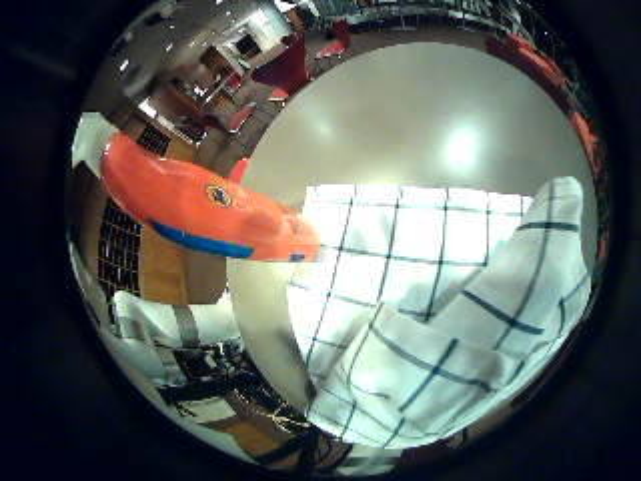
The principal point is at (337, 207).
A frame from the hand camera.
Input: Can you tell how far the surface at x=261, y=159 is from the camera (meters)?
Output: It's about 0.300 meters away.
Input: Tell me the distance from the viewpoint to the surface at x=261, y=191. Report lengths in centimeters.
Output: About 26.3 centimeters from the camera.
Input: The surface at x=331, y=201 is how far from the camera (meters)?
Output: The surface at x=331, y=201 sits about 0.198 meters away.
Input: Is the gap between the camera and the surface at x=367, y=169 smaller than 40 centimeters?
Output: yes
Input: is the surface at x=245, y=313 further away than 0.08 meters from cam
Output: yes
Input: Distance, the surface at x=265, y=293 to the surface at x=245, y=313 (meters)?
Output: Estimated: 0.069 meters.
